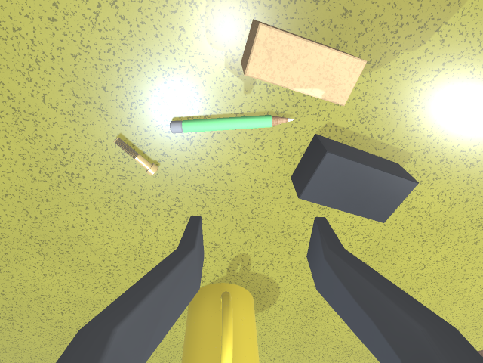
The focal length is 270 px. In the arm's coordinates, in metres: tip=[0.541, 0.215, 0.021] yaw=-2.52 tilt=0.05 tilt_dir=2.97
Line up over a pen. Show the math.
Pen: at (226, 123)
Going straight down, the gripper lands at: (242, 128)
Error right in the image ≈ -0.013 m
Error up in the image ≈ 0.008 m
Image right, in the arm's axes = (cos(yaw), sin(yaw)) = (cos(-2.52), sin(-2.52)) = (-0.813, -0.582)
Image up, in the arm's axes = (-sin(yaw), cos(yaw)) = (0.582, -0.813)
Move = error right · image right + error up · image up = -0.013 · (-0.813, -0.582) + 0.008 · (0.582, -0.813) = (0.015, 0.001) m
Target = tip + move = (0.541, 0.215) + (0.015, 0.001) = (0.556, 0.216) m
Length of the move = √(0.015² + 0.001²) = 0.015 m
Lined up before the move (within 0.02 m)? 0.015 < 0.02, so yes
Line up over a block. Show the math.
Block: at (351, 180)
Going straight down, the gripper lands at: (242, 128)
Error right in the image ≈ 0.081 m
Error up in the image ≈ -0.028 m
Image right, in the arm's axes = (cos(yaw), sin(yaw)) = (cos(-2.52), sin(-2.52)) = (-0.813, -0.582)
Image up, in the arm's axes = (-sin(yaw), cos(yaw)) = (0.582, -0.813)
Move = error right · image right + error up · image up = 0.081 · (-0.813, -0.582) + (-0.028) · (0.582, -0.813) = (-0.082, -0.024) m
Target = tip + move = (0.541, 0.215) + (-0.082, -0.024) = (0.459, 0.191) m
Length of the move = √((-0.082)² + (-0.024)²) = 0.085 m
Lined up before the move (within 0.02 m)? 0.085 ≥ 0.02, so no
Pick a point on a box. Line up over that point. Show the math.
Box: at (299, 63)
Going straight down, the gripper lands at: (242, 128)
Error right in the image ≈ 0.028 m
Error up in the image ≈ 0.054 m
Image right, in the arm's axes = (cos(yaw), sin(yaw)) = (cos(-2.52), sin(-2.52)) = (-0.813, -0.582)
Image up, in the arm's axes = (-sin(yaw), cos(yaw)) = (0.582, -0.813)
Move = error right · image right + error up · image up = 0.028 · (-0.813, -0.582) + 0.054 · (0.582, -0.813) = (0.009, -0.060) m
Target = tip + move = (0.541, 0.215) + (0.009, -0.060) = (0.550, 0.155) m
Length of the move = √(0.009² + (-0.060)²) = 0.061 m
Lined up before the move (within 0.02 m)? 0.061 ≥ 0.02, so no
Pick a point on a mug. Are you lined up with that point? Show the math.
Mug: at (210, 326)
Going straight down, the gripper lands at: (242, 128)
Error right in the image ≈ -0.031 m
Error up in the image ≈ -0.191 m
Image right, in the arm's axes = (cos(yaw), sin(yaw)) = (cos(-2.52), sin(-2.52)) = (-0.813, -0.582)
Image up, in the arm's axes = (-sin(yaw), cos(yaw)) = (0.582, -0.813)
Move = error right · image right + error up · image up = -0.031 · (-0.813, -0.582) + (-0.191) · (0.582, -0.813) = (-0.086, 0.173) m
Target = tip + move = (0.541, 0.215) + (-0.086, 0.173) = (0.455, 0.388) m
Length of the move = √((-0.086)² + 0.173²) = 0.193 m
Lined up (within 0.02 m)? 0.193 ≥ 0.02, so no
